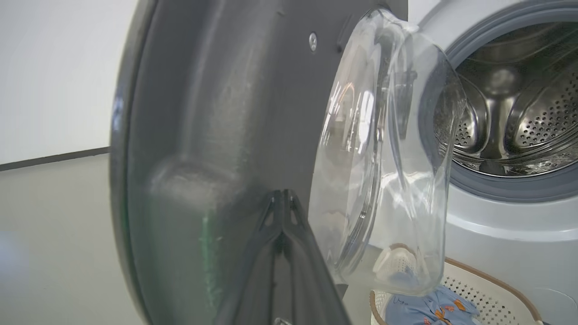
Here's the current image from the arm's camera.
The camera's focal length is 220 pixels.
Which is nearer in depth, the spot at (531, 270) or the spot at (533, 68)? spot at (531, 270)
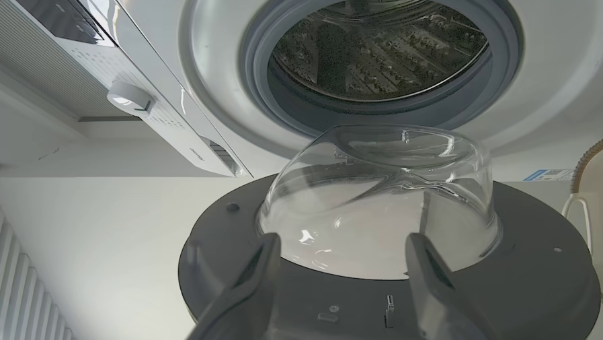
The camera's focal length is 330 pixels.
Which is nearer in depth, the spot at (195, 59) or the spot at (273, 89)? spot at (195, 59)
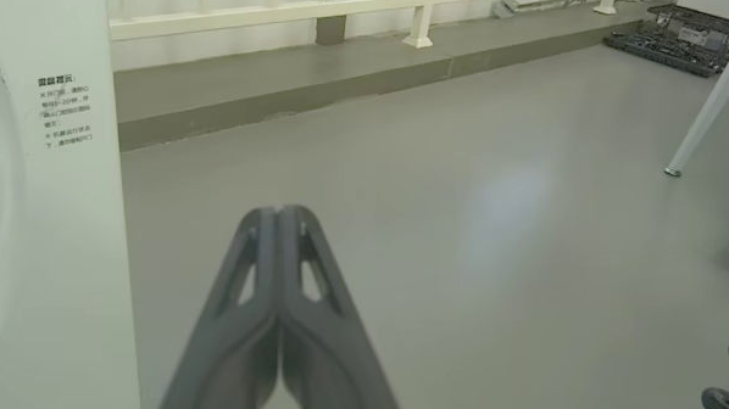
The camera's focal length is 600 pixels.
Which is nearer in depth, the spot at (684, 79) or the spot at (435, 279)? spot at (435, 279)
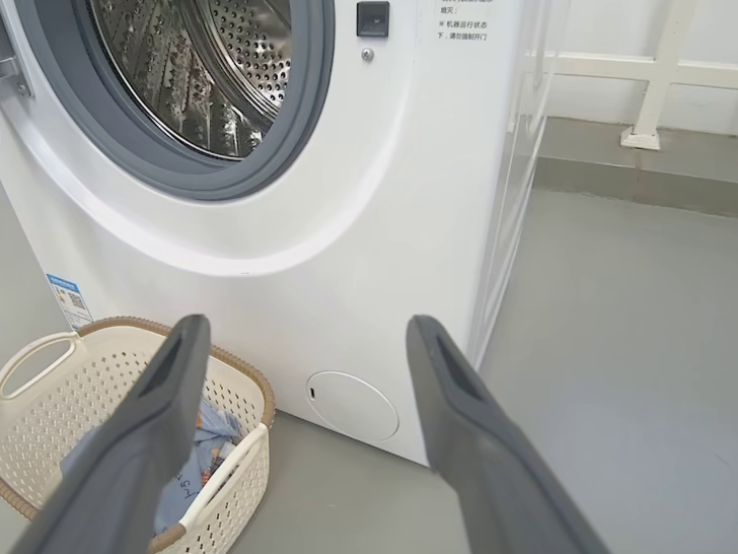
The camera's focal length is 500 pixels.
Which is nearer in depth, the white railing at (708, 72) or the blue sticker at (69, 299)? blue sticker
